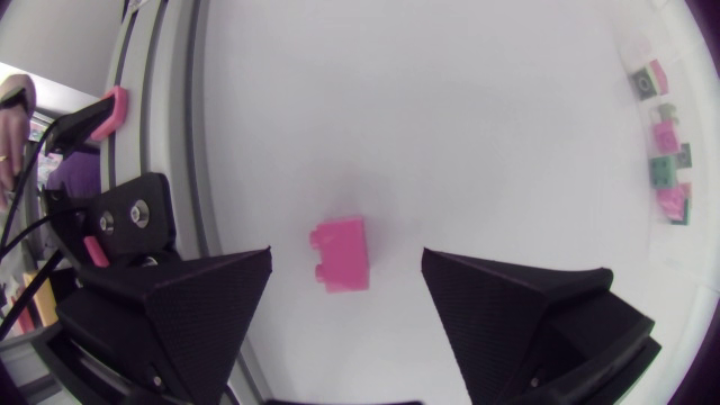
* **the pink brick breadth:** 0.020 m
